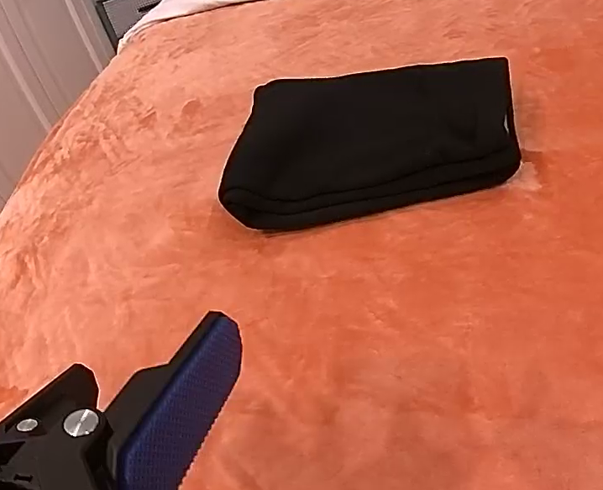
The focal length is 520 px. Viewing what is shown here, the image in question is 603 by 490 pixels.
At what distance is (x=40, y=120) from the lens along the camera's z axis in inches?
60.06

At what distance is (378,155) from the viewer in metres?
0.491

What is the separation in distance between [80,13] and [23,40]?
34.8 cm

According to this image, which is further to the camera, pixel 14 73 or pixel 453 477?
pixel 14 73

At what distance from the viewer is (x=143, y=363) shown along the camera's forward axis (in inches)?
18.42

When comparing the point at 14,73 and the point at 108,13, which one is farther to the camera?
the point at 108,13

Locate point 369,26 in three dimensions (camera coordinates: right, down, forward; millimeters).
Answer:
(102, -354, 782)

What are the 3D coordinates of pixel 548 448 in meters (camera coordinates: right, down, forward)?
(0.152, 0.140, 0.294)

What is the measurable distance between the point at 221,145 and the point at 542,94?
0.412 meters

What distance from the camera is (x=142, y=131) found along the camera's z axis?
77.8cm

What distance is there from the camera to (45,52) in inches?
60.40

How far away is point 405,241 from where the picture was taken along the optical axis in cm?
45.8

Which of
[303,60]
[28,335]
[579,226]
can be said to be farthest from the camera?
[303,60]

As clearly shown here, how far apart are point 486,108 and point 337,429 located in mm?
328

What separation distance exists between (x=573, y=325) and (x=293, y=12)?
81.0cm

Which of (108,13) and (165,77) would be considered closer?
(165,77)

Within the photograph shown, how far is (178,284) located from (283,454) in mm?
223

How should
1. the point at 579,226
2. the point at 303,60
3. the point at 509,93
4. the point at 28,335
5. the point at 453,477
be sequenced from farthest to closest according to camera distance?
the point at 303,60 → the point at 28,335 → the point at 509,93 → the point at 579,226 → the point at 453,477

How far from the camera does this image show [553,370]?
0.328 meters

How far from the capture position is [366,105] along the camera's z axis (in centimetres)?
53.6

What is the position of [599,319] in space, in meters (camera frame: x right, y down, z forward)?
(0.216, 0.063, 0.336)

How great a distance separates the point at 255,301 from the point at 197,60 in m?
0.590

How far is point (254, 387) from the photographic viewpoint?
0.412 metres
